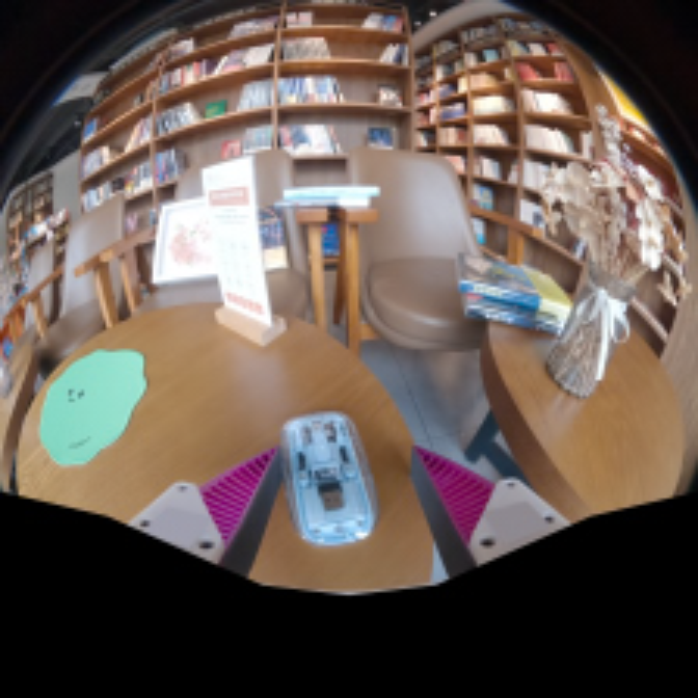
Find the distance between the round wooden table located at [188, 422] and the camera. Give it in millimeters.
It's roughly 221 mm from the lens.
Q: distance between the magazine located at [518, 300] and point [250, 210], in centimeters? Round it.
Best guess: 39 cm.
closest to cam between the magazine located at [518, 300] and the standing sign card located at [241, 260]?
Pretty sure it's the standing sign card.
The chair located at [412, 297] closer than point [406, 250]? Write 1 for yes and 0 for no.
1
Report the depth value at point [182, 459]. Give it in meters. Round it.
It's about 0.19 m away.
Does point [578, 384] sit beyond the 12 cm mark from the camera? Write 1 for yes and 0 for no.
1
